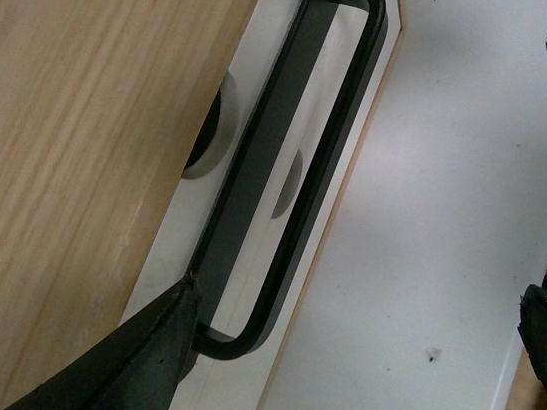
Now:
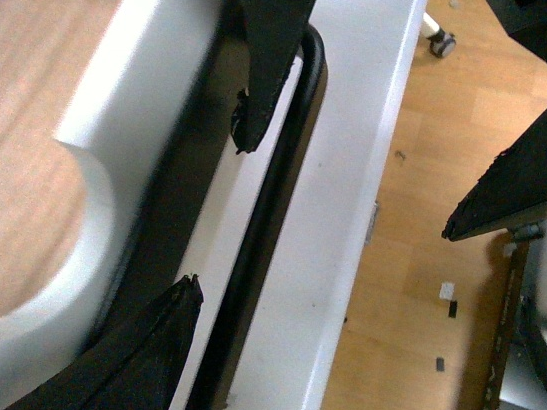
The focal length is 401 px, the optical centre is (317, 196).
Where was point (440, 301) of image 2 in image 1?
hidden
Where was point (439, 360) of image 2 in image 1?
hidden
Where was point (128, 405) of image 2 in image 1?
on the gripper
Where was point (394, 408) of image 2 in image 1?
hidden
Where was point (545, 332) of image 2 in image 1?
on the gripper
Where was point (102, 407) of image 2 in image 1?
on the gripper
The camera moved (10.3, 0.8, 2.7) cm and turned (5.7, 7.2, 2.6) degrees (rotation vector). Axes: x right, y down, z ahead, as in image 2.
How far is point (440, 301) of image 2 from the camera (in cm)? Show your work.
In image 1: hidden, so can't triangulate
Estimated depth: about 91.3 cm
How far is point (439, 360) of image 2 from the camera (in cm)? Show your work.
In image 1: hidden, so can't triangulate
Estimated depth: about 88.1 cm
